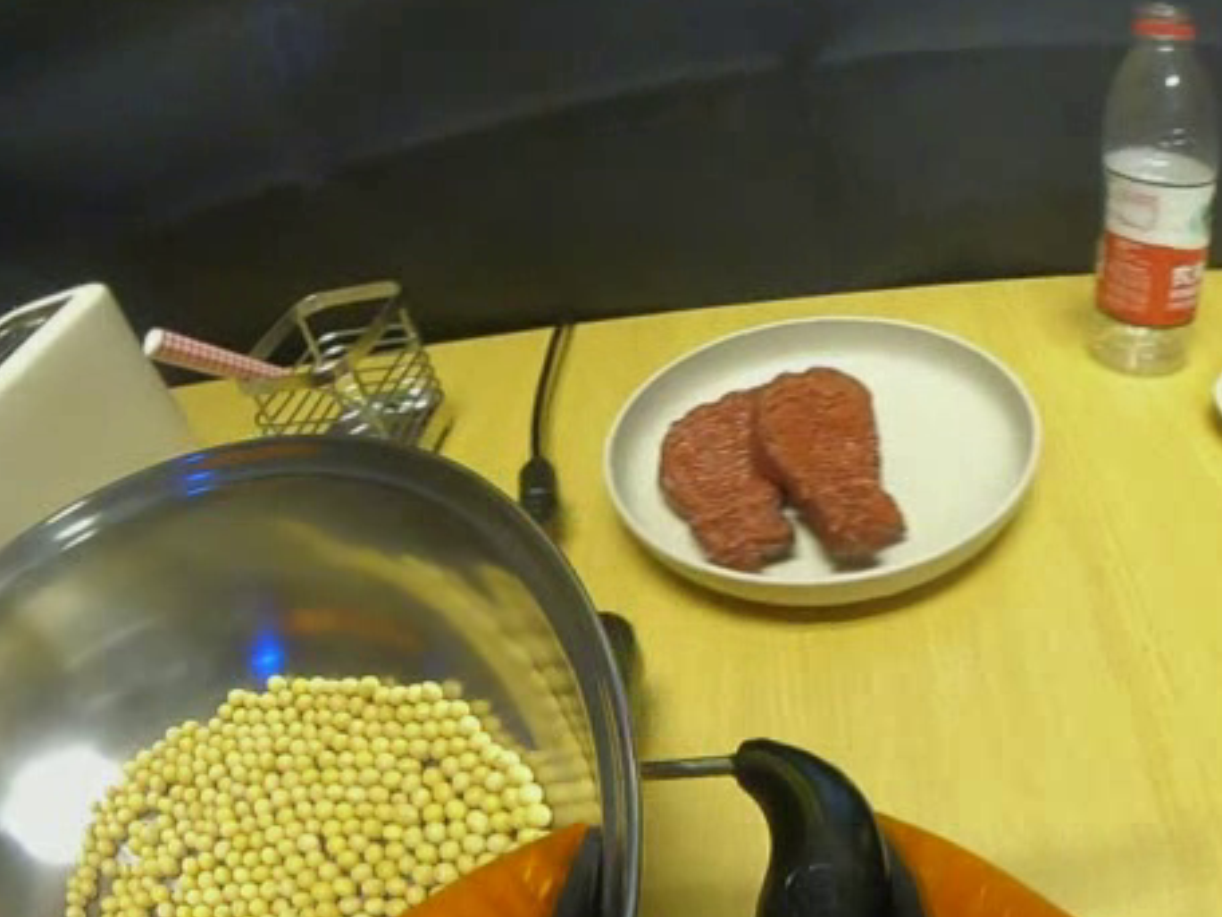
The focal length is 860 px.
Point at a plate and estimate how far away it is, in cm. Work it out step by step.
Pixel: (947, 395)
Edge pixels: (606, 461), (1035, 461)
Span in pixels = 1035 − 606 = 429 px
Actual span ≈ 20.0 cm
Depth = focal length × actual span ÷ span in pixels = 860 × 20.0 ÷ 429 = 40.1 cm
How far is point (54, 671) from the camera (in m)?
0.212
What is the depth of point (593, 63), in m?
0.447
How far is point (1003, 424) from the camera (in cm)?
39.5
